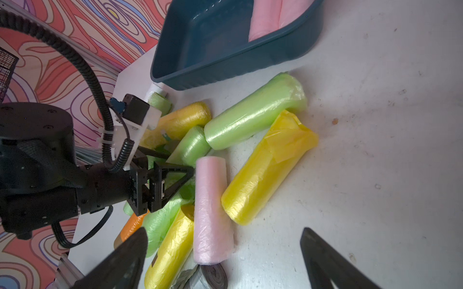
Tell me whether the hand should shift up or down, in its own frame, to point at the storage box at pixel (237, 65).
Up

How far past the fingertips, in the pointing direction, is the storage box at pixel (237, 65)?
24.0 cm

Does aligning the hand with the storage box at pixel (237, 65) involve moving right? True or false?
True

